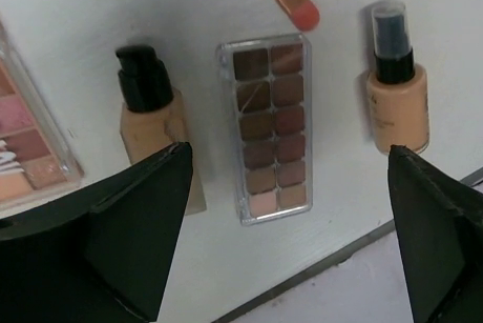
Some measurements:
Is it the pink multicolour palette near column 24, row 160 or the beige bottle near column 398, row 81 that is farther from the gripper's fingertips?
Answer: The pink multicolour palette.
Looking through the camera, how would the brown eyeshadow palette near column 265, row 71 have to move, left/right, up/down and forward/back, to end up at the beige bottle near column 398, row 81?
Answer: 7.8 cm right, 0.6 cm down, 0.6 cm forward.
